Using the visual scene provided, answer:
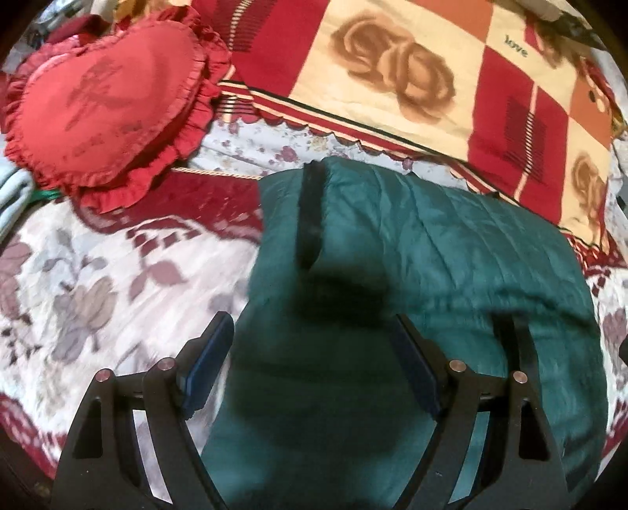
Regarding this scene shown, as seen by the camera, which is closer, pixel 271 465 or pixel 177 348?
pixel 271 465

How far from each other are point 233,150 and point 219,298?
23.9cm

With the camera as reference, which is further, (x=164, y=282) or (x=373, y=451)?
(x=164, y=282)

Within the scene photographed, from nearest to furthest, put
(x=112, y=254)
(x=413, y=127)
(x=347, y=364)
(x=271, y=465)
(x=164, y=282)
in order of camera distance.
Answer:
(x=271, y=465) → (x=347, y=364) → (x=164, y=282) → (x=112, y=254) → (x=413, y=127)

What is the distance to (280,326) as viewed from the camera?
0.150 meters

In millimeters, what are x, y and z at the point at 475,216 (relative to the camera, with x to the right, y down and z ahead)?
(158, -40, 192)

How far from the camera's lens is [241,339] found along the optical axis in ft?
0.480

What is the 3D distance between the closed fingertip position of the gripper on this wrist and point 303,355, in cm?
2.6

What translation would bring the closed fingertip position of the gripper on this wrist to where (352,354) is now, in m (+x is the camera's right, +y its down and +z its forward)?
(0.026, 0.025, 0.010)

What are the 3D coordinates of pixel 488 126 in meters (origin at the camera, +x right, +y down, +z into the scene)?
(0.281, -0.208, 0.265)

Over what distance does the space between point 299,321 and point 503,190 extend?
389mm

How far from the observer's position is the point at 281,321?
0.501 feet

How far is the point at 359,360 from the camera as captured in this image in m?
0.138

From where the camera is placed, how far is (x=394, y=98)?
27.5cm

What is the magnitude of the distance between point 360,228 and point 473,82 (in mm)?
358

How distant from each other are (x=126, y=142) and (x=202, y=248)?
0.205 metres

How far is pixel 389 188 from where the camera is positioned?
18.6 cm

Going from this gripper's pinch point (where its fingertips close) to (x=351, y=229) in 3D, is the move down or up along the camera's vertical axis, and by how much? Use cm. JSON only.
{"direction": "up", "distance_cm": 5.3}

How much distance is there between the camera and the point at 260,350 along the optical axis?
0.458 ft

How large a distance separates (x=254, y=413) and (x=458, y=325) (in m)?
0.154

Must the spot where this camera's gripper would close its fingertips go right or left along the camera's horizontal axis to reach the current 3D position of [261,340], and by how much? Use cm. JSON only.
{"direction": "left", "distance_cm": 3.0}

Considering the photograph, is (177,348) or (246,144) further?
(246,144)

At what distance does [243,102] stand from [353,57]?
176 millimetres

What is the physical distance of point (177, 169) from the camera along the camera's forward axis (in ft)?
1.045

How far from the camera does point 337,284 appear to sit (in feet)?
0.520

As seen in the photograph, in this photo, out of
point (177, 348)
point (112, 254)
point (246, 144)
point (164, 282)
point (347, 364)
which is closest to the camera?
point (347, 364)

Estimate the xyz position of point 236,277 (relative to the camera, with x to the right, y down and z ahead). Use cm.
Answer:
(-6.7, 1.7, 21.0)
